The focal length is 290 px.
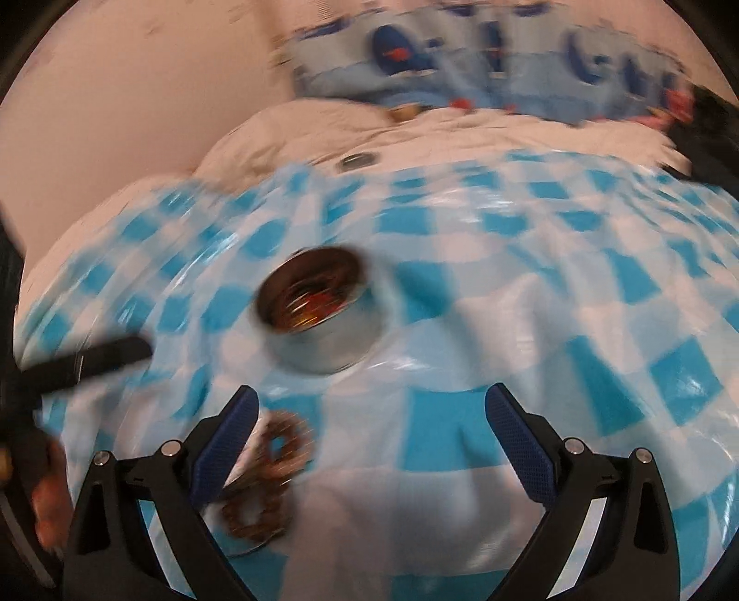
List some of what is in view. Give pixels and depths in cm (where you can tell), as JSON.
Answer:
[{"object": "round metal tin", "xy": [321, 309]}, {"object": "blue-and-white checked plastic sheet", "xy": [578, 287], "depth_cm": 17.6}, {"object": "dark bar", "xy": [93, 358]}, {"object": "small round metal lid", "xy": [358, 161], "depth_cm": 63.6}]

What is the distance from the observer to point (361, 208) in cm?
36.5

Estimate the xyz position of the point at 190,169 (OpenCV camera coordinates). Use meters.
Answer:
(-0.621, -0.482, 0.743)

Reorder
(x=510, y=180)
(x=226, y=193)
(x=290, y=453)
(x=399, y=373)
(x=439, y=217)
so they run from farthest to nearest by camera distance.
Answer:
(x=226, y=193) > (x=510, y=180) > (x=439, y=217) > (x=399, y=373) > (x=290, y=453)

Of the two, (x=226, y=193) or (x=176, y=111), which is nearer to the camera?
(x=226, y=193)

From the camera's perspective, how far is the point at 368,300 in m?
0.199

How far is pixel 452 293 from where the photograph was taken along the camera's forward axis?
18.3 centimetres

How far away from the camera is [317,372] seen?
0.202m

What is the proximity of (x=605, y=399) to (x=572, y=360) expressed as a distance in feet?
0.096

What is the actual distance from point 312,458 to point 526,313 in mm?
152

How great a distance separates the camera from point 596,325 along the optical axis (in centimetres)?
15.5

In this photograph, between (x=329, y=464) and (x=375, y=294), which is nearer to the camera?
(x=329, y=464)

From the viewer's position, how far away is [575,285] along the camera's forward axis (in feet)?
0.583

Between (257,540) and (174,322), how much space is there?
27.4 centimetres

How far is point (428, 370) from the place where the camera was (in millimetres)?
177

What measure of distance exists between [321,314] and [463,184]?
0.254 m

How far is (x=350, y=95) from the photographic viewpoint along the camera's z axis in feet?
2.761

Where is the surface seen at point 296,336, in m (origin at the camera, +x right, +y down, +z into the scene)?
(-0.049, 0.017, 0.183)
